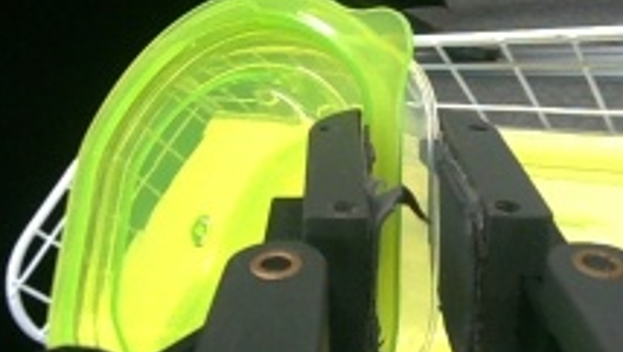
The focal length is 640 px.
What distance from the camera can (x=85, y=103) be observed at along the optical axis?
1.21 meters

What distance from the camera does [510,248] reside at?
80mm

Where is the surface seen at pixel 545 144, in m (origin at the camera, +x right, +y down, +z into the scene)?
(0.066, -0.009, 0.173)

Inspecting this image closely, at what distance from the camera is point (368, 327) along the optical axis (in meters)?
0.09

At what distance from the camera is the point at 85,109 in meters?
1.21

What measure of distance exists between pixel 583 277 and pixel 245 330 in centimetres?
3.8

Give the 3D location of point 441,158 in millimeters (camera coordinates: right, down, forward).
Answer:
(21, -3, 103)

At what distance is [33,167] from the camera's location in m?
1.17

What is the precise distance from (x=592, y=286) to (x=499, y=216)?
1.4cm

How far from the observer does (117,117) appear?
202mm

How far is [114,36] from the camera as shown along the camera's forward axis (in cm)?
122.5

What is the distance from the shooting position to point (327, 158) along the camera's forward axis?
0.10 m

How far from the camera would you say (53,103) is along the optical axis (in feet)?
3.83

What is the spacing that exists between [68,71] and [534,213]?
1212 millimetres

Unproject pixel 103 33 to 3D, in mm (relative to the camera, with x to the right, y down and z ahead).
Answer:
(-396, -273, 1209)
